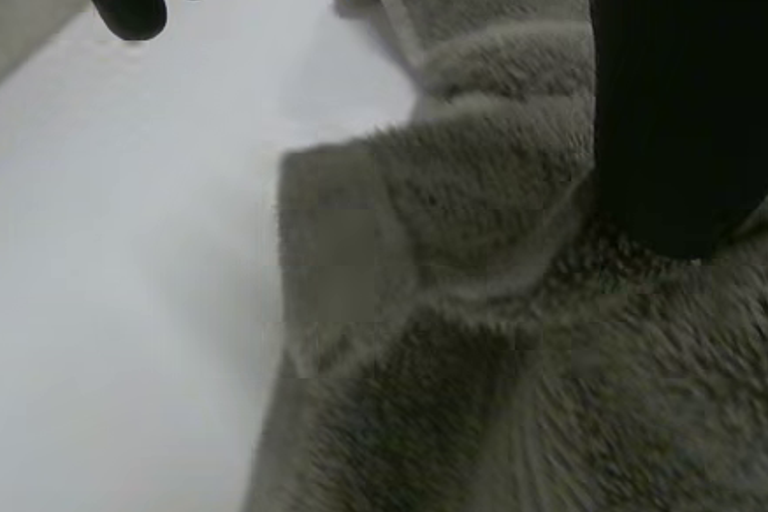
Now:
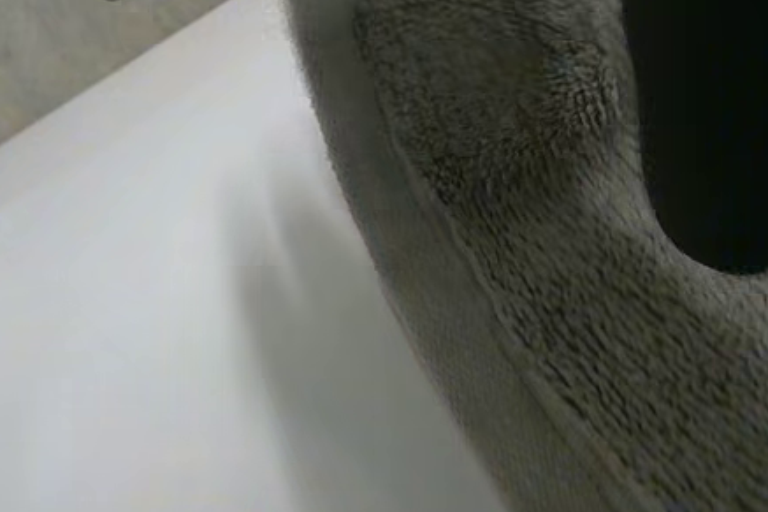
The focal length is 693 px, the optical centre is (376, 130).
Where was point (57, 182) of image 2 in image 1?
out of view
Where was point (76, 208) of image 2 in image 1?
out of view
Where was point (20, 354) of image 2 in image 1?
out of view
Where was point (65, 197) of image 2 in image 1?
out of view
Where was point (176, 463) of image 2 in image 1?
out of view
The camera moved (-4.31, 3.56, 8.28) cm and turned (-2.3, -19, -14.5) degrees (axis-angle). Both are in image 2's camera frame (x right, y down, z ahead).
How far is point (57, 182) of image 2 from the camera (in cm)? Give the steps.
Match in image 1: out of view, so can't triangulate
Estimated depth ≈ 42.4 cm
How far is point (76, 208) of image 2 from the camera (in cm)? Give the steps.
Match in image 1: out of view, so can't triangulate
Estimated depth ≈ 37.4 cm
